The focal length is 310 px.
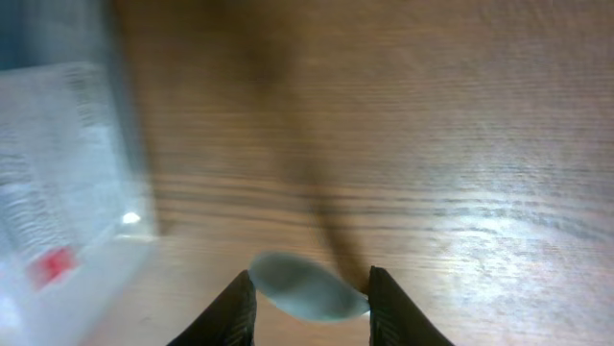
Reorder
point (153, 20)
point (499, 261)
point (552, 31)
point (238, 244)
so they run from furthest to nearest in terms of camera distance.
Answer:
point (238, 244), point (499, 261), point (153, 20), point (552, 31)

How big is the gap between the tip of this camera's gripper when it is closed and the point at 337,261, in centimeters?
10.7

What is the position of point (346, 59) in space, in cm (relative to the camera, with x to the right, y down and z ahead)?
(2.0, -5.4, 14.8)

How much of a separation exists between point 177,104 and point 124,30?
1.76 inches

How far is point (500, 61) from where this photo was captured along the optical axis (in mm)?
137

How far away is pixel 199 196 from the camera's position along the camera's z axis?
0.644 ft

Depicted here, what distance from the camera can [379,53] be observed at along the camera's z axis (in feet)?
0.474

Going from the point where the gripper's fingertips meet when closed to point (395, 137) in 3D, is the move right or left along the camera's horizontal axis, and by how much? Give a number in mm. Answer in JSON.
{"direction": "right", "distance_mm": 47}

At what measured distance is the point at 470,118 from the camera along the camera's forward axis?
14.9 cm

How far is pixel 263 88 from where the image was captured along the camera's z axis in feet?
0.528

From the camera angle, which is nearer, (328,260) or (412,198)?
(412,198)

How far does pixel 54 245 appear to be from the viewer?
0.119 meters

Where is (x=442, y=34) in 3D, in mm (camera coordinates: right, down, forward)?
(61, -61, 136)

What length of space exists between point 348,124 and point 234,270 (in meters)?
0.130

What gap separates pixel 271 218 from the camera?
0.633ft

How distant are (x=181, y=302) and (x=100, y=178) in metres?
0.137

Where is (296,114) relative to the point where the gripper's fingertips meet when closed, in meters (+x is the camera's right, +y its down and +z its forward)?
(-0.004, -0.065, 0.069)

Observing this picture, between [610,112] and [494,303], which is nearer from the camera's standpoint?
[610,112]

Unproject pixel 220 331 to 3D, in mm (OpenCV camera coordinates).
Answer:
(-17, 31, 61)

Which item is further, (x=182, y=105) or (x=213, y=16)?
(x=182, y=105)

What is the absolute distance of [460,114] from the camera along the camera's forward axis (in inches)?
5.86

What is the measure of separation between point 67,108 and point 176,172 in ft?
0.237

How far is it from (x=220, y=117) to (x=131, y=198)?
0.068m

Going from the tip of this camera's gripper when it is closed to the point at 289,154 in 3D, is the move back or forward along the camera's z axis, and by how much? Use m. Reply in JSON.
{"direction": "forward", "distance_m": 0.079}

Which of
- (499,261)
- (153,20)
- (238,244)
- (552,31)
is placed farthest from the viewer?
(238,244)

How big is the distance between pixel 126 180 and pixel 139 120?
1.47 inches

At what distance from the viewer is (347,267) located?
7.79 inches
